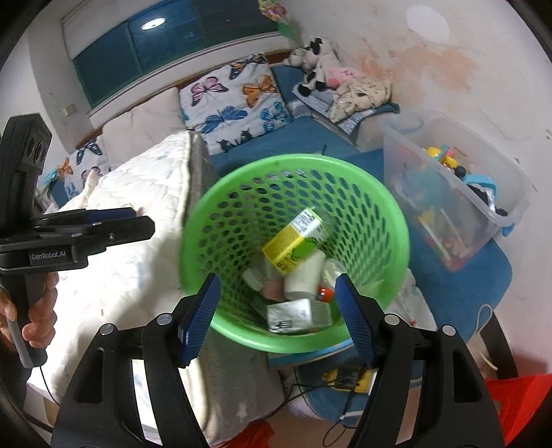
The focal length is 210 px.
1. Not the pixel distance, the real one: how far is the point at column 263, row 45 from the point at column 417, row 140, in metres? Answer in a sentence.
distance from the point at column 263, row 45 to the point at column 417, row 140 is roughly 1.708 m
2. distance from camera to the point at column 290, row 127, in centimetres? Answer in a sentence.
In this image, the depth of the point at column 290, row 127 is roughly 113.6 cm.
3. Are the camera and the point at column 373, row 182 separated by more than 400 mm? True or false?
False
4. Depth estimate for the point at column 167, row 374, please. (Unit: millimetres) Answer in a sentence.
In camera coordinates, the point at column 167, row 374 has a depth of 45 mm.
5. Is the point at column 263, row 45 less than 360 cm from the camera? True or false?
True
